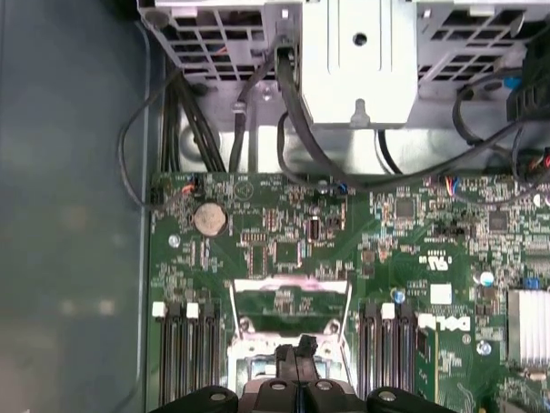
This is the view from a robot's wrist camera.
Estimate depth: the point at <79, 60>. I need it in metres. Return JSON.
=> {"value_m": 0.161}
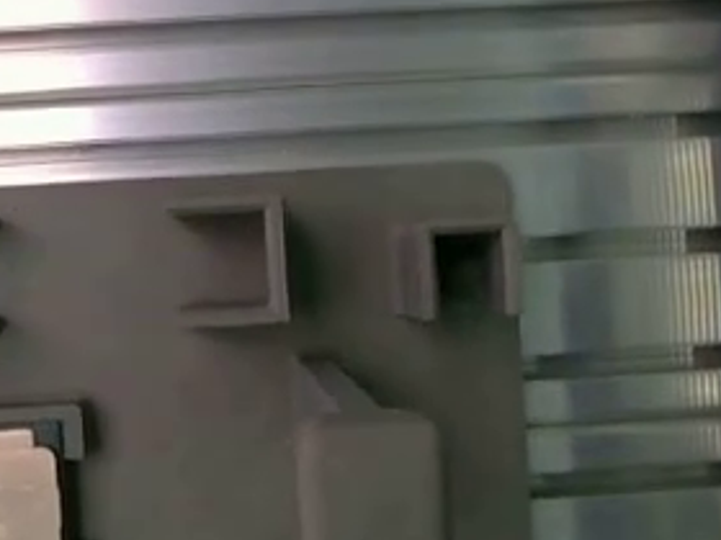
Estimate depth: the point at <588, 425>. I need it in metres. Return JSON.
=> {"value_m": 0.358}
